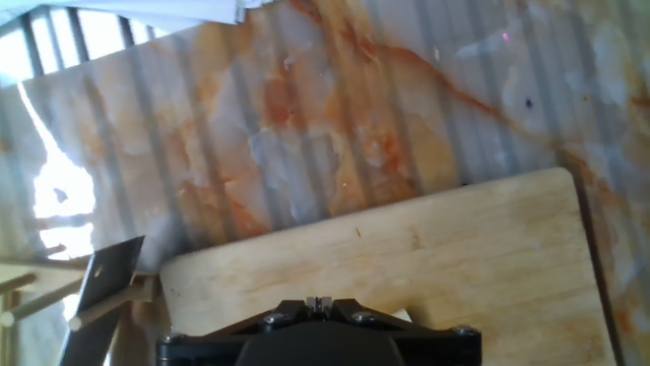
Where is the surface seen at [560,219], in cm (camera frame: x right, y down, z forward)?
(18.3, 3.2, 36.4)

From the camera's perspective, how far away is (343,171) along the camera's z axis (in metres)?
0.383

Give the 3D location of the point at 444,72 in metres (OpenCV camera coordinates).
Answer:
(0.096, -0.088, 0.381)

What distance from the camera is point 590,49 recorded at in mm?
380

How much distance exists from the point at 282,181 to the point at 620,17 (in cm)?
31.0

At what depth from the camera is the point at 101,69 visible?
15.08 inches

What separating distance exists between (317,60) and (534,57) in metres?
0.179

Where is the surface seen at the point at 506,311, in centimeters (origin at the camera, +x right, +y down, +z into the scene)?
(14.2, 10.6, 36.7)

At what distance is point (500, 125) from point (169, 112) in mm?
275

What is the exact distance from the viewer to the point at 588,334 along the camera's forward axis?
367 millimetres

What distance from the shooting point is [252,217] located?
1.261ft

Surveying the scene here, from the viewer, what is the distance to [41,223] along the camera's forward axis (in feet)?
1.265

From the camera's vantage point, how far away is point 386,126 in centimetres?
38.2

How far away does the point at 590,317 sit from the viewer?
36.7 cm

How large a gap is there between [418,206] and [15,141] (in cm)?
33.8

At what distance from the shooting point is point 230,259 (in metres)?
0.367

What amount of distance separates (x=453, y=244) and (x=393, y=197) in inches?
2.38

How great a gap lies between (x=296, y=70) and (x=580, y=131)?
0.241 meters
